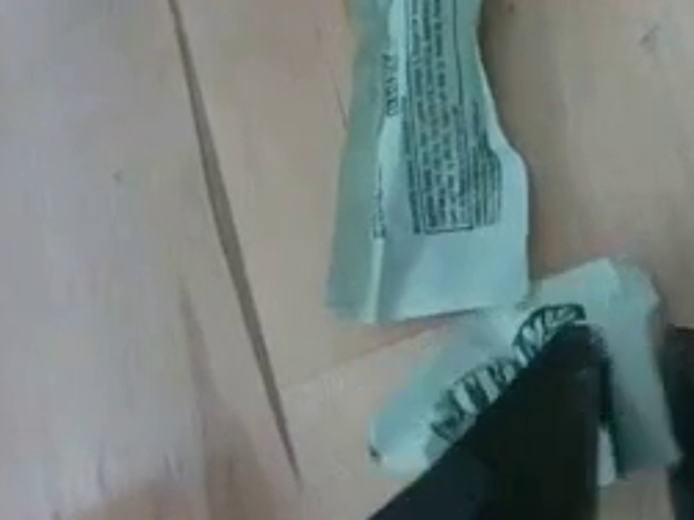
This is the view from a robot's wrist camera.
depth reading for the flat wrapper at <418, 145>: 13 cm
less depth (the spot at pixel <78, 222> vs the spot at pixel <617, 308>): The spot at pixel <617, 308>
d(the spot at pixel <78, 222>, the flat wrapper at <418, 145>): 8 cm
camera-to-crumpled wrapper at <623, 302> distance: 11 cm
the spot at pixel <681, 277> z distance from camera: 11 cm
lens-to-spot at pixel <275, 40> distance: 16 cm
